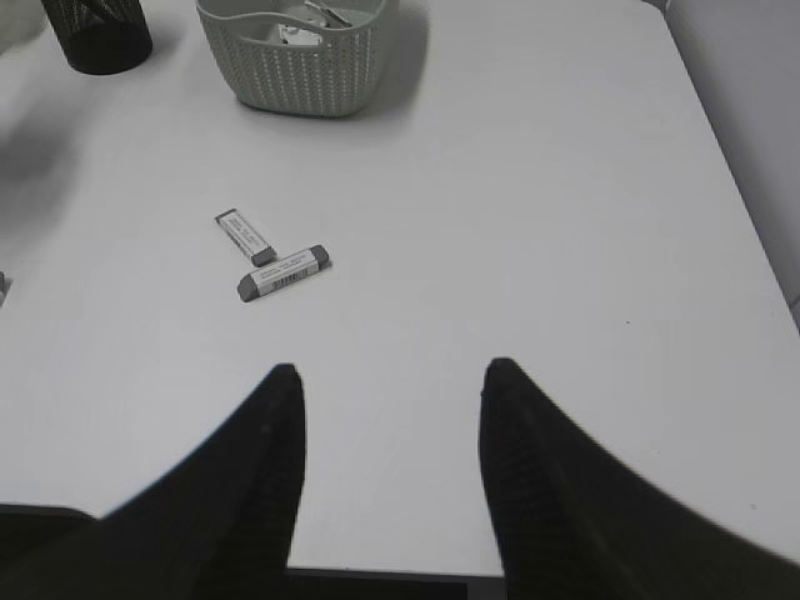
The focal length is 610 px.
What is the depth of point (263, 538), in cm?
8.7
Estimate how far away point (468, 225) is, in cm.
45.8
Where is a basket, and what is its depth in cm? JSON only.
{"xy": [300, 70], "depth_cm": 48.2}
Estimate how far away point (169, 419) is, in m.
0.357
